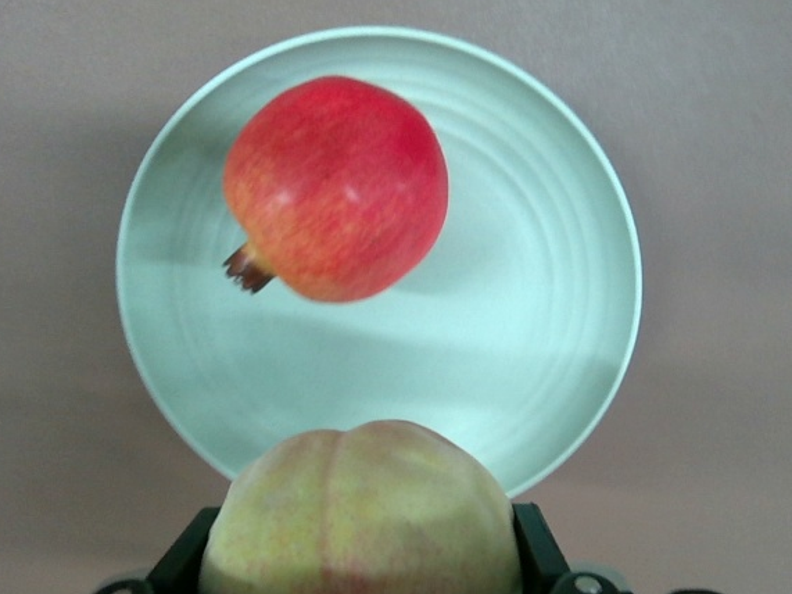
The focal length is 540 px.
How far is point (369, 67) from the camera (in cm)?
20.6
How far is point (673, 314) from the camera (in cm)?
25.1
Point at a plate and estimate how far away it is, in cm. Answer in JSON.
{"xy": [501, 344], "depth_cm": 25.1}
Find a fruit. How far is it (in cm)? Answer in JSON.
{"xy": [362, 547], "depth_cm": 11.6}
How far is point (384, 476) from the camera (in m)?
0.130
